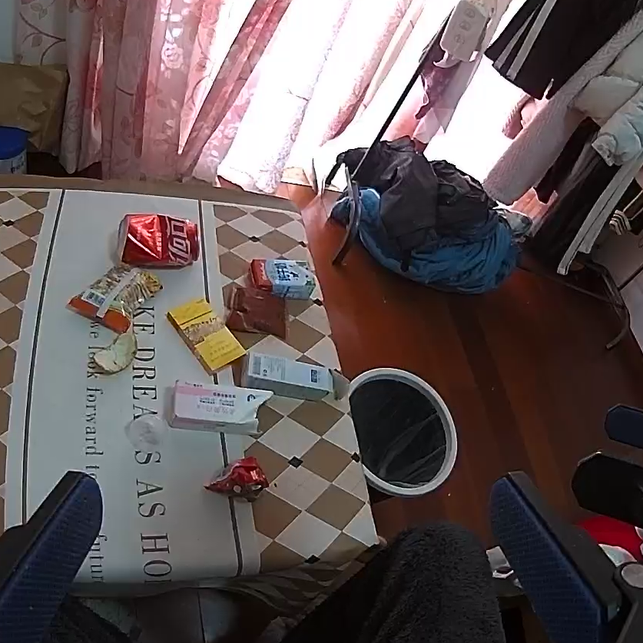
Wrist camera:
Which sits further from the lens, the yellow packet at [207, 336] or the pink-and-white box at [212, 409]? the yellow packet
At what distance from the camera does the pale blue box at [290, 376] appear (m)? approximately 0.572m
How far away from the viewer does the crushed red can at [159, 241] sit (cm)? approximately 61.1cm
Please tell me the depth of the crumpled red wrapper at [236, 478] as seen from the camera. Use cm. approximately 48.1cm
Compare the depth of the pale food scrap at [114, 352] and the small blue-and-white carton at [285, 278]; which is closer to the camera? the pale food scrap
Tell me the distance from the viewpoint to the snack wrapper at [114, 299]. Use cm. approximately 55.6cm
